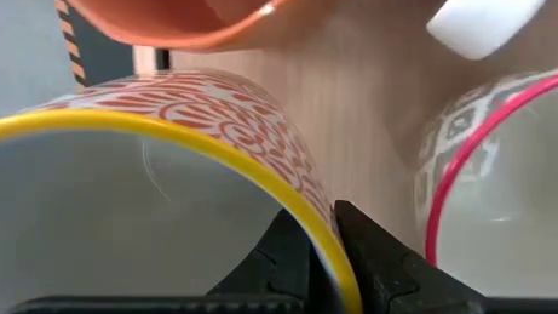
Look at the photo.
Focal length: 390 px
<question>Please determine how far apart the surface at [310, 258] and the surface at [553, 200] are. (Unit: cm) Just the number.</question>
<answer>16.1</answer>
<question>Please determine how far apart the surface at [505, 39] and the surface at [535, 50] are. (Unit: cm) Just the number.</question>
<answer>9.7</answer>
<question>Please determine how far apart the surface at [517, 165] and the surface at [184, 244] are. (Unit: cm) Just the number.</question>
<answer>15.2</answer>
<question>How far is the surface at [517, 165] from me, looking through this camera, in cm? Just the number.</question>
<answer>17.8</answer>
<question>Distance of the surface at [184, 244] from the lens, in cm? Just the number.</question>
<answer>13.7</answer>
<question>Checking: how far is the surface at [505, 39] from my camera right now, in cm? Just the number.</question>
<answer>9.3</answer>
